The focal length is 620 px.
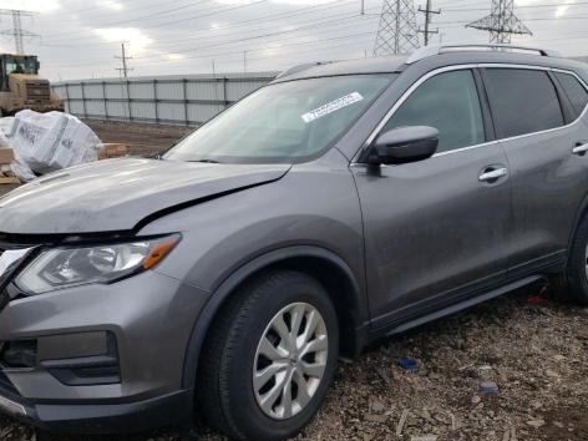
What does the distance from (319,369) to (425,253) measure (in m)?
0.85

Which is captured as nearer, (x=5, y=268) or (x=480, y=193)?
(x=5, y=268)

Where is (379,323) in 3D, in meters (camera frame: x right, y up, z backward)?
(0.43, -0.51, -3.06)

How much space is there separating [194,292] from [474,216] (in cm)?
177

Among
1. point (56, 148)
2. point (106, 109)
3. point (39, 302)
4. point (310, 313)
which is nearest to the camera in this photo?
point (39, 302)

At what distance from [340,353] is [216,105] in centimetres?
2791

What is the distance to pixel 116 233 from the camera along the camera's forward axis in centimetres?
238

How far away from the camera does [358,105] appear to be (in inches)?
128

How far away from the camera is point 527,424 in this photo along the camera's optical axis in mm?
2953

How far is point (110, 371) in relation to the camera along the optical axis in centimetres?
229

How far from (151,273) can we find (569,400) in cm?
230

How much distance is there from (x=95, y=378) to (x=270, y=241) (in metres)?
0.87

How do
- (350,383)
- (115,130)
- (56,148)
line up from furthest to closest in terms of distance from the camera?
(115,130), (56,148), (350,383)

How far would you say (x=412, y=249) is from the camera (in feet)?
10.3

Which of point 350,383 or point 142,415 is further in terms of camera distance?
point 350,383

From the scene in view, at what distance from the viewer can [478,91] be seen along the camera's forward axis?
3.73 m

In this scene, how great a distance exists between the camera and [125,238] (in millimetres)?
2369

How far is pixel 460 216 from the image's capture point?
3348mm

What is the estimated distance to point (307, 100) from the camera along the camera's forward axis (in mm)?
3555

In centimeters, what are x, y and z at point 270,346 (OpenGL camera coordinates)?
(-10, -54, -261)

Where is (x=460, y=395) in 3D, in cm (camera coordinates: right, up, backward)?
(89, -94, -324)

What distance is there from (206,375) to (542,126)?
282cm

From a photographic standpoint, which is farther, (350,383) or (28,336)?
(350,383)
